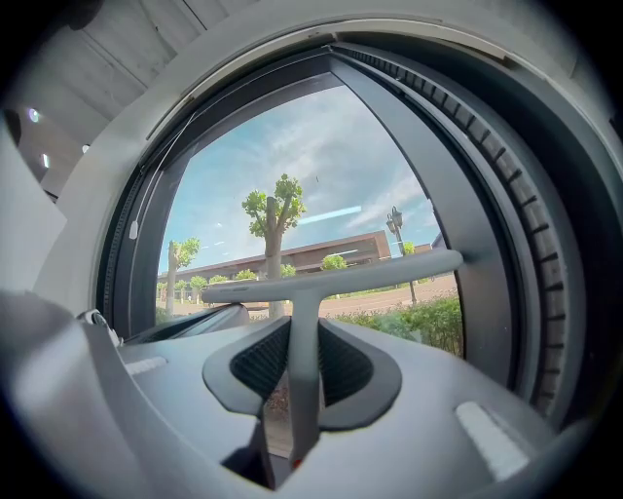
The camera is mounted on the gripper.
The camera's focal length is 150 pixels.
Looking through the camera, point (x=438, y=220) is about 0.108 m away.
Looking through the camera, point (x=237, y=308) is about 0.123 m away.
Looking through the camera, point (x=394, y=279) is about 0.100 m away.
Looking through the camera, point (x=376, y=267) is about 0.103 m away.
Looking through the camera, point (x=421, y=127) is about 0.088 m away.
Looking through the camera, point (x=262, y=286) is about 0.121 m away.
